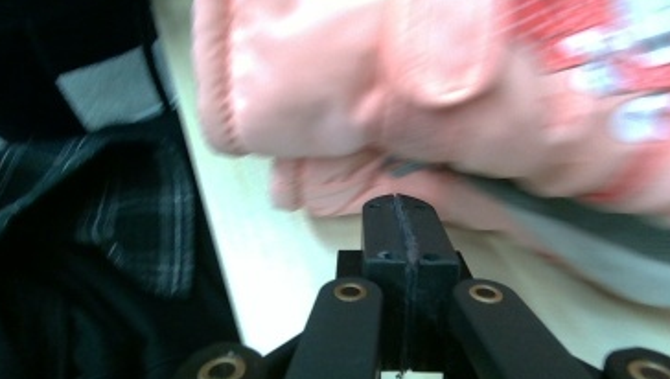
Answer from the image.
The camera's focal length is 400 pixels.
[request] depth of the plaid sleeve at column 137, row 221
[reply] approx. 28.6 cm
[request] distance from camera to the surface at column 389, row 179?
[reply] approx. 11.8 cm
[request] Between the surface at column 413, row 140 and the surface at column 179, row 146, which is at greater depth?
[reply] the surface at column 179, row 146
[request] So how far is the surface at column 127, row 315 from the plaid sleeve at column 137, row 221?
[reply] approx. 6.4 cm
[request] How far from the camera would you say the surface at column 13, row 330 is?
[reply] approx. 23.7 cm
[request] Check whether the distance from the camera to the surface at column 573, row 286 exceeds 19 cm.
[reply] nope
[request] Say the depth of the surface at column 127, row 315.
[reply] approx. 25.7 cm
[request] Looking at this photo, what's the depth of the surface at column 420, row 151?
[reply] approx. 9.2 cm
